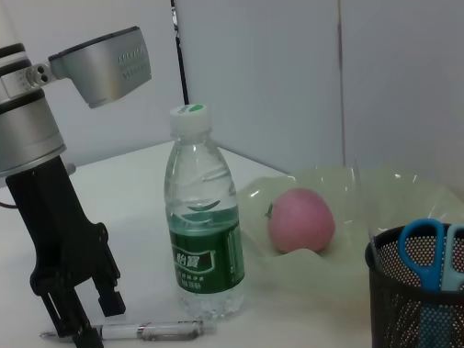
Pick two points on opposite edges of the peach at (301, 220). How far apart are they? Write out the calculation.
Actual size ~ 6.2 cm
Edges: (268, 220), (333, 220)
Apparent size = 333 - 268 = 65 px
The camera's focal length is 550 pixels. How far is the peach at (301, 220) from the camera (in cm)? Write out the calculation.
Depth = focal length * actual size / apparent size = 550 * 6.2 / 65 = 52.5 cm
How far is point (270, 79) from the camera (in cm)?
74.5
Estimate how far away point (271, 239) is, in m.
0.556
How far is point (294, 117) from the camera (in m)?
0.719
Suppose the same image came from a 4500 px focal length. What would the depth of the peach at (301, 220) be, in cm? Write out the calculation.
Depth = focal length * actual size / apparent size = 4500 * 6.2 / 65 = 429.2 cm
